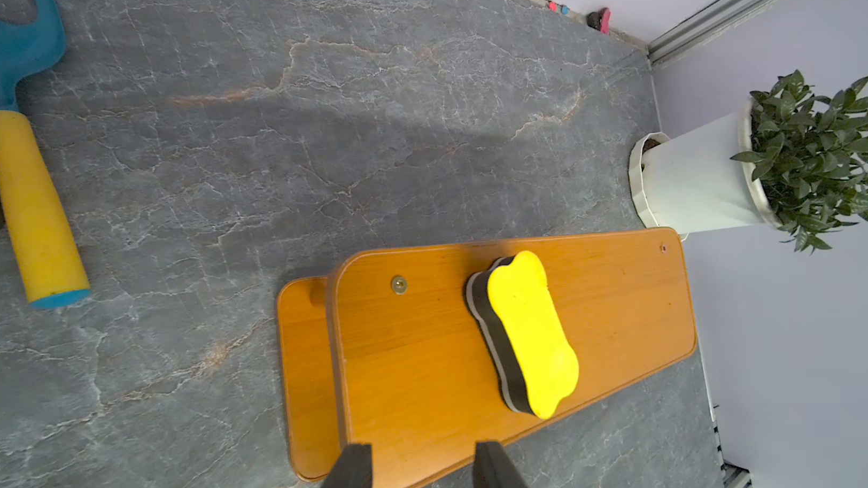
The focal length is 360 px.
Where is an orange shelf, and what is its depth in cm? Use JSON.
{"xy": [416, 362], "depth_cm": 15.7}
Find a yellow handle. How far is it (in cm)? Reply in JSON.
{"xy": [35, 208], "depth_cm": 19.2}
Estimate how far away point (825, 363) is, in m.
0.52
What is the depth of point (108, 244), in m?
0.22
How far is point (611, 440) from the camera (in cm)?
43.9
